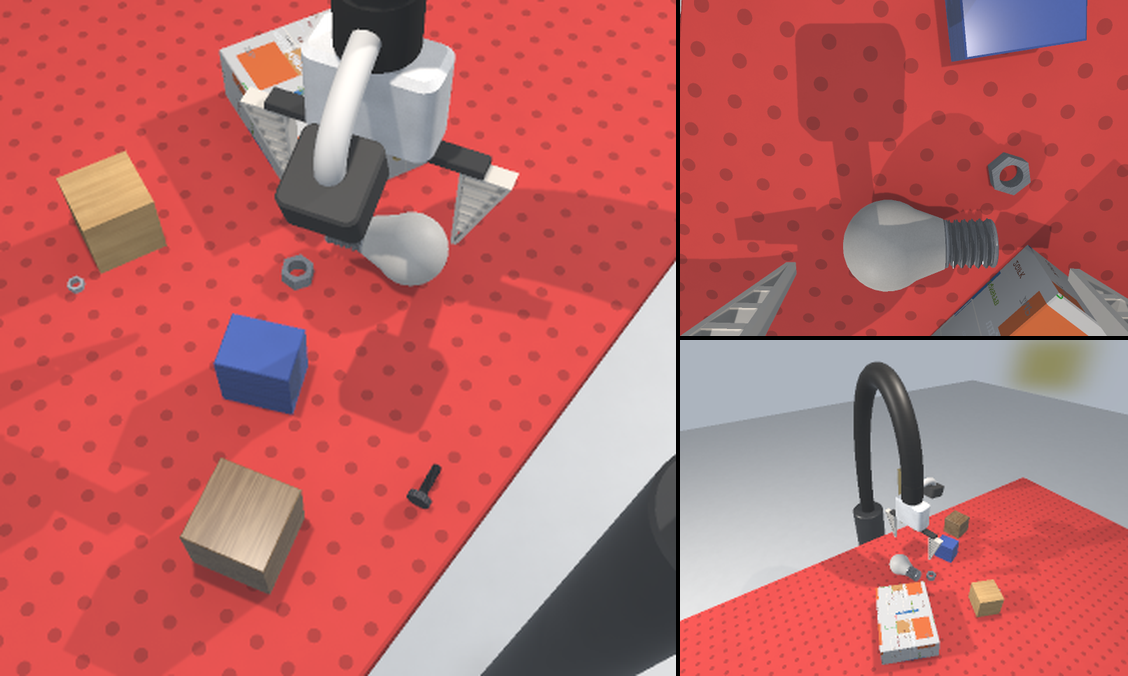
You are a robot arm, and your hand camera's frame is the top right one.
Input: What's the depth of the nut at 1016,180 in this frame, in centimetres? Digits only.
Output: 17.7
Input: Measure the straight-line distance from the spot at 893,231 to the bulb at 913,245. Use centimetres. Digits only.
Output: 1.1
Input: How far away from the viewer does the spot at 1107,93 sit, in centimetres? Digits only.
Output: 16.7
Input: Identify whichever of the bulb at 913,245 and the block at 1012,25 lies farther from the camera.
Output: bulb
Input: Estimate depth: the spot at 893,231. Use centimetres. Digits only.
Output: 15.0
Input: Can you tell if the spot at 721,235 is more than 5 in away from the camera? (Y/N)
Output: Y.
